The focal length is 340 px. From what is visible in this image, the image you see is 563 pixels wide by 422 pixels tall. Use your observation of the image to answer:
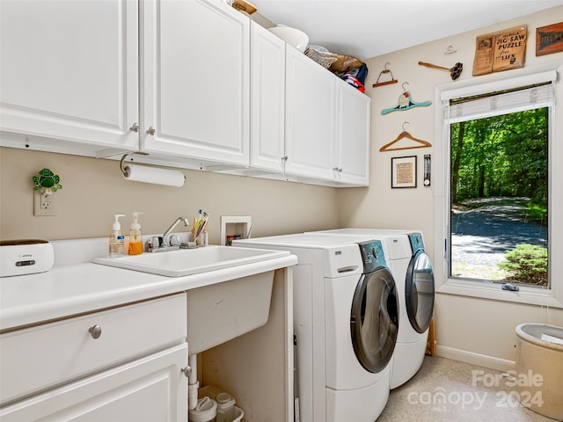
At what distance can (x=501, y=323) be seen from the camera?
8.16ft

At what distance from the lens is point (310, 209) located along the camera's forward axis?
290 centimetres

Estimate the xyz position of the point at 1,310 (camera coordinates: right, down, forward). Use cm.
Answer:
(-58, 21, 71)

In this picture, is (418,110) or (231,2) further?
(418,110)

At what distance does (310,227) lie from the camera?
2.89 m

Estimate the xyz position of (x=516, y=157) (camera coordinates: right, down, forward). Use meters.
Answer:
(1.74, -0.39, 2.52)

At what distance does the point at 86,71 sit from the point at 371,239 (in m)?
1.58

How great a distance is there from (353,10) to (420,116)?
103cm

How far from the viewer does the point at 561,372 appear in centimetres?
192

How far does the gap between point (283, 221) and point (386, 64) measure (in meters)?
1.68

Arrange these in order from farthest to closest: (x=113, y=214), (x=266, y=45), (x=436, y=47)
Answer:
(x=436, y=47), (x=266, y=45), (x=113, y=214)

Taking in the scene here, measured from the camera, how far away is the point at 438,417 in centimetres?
192

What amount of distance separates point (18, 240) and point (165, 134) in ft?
2.12

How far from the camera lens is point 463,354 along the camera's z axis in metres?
2.62

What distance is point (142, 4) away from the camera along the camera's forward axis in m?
1.29

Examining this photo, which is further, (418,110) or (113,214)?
(418,110)

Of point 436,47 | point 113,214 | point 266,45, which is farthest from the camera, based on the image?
point 436,47

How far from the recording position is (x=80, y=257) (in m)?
1.40

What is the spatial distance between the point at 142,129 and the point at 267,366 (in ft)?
3.90

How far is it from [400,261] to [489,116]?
1421mm

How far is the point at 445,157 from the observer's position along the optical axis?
2.75m

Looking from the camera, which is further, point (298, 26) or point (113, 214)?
point (298, 26)

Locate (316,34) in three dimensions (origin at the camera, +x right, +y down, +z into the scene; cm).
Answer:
(27, -135, 261)
